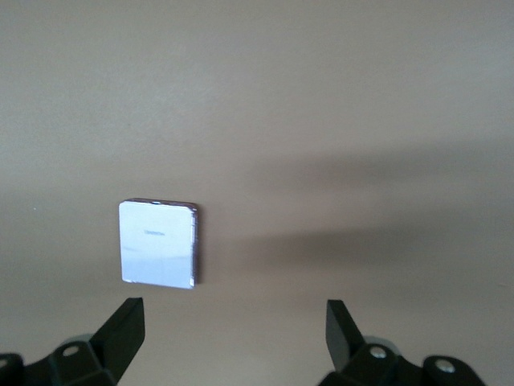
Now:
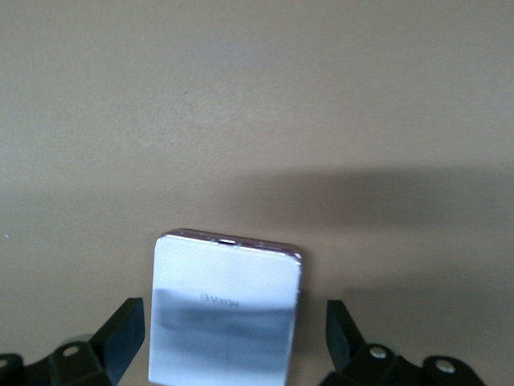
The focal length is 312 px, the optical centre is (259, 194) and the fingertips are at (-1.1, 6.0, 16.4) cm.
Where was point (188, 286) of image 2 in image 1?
[138, 227]
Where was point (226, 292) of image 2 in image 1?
[158, 228]
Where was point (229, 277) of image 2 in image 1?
[158, 221]
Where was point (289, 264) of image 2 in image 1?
[187, 212]
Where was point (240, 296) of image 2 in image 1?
[165, 230]
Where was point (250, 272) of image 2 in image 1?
[168, 217]
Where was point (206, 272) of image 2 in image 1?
[147, 219]
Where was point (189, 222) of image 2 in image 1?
[138, 194]
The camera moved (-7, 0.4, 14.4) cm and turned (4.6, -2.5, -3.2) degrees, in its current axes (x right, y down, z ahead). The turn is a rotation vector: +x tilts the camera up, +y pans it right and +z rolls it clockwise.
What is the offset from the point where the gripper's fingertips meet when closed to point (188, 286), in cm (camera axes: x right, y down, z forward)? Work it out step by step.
Match in image 1: (138, 227)
Lens distortion: small
Without the rotation = (138, 227) rotated by (-4.6, 2.5, 3.2) degrees = (150, 245)
Shift in y = 245 - 286 = -41 px
Pixels from centre = 245 - 194 = 51 px
Depth = (focal length * move down - pixels from centre * move ahead) / shift = (312 * 0.4 - 51 * 14.4) / (-41) = (124.8 - 734.4) / (-41) = -609.6 / (-41) = 14.9 cm
Right of the camera = (x - centre x) * depth / focal length = (188 - 259) * 14.9 / 312 = -3.4 cm
Down from the camera = (y - centre y) * depth / focal length = (286 - 194) * 14.9 / 312 = 4.4 cm
Offset = (right, down, depth) - fingertips = (-3.4, 4.4, 14.9) - (-1.1, 6.0, 16.4) = (-2.3, -1.6, -1.5) cm
Would closing now pinch that exact spot? maybe
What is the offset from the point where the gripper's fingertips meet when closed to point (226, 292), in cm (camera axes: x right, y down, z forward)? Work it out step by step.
Match in image 1: (158, 228)
Lens distortion: small
Without the rotation = (158, 228) rotated by (-4.6, 2.5, 3.2) degrees = (169, 248)
Shift in x = 169 - 226 = -57 px
Pixels from centre = 169 - 259 = -90 px
Depth = (focal length * move right - pixels from centre * move ahead) / shift = (312 * (-7) - (-90) * 14.4) / (-57) = (-2184 - (-1296)) / (-57) = -888 / (-57) = 15.6 cm
Right of the camera = (x - centre x) * depth / focal length = (226 - 259) * 15.6 / 312 = -1.6 cm
Down from the camera = (y - centre y) * depth / focal length = (292 - 194) * 15.6 / 312 = 4.9 cm
Offset = (right, down, depth) - fingertips = (-1.6, 4.9, 15.6) - (-1.1, 6.0, 16.4) = (-0.5, -1.1, -0.8) cm
Would closing now pinch that exact spot? maybe
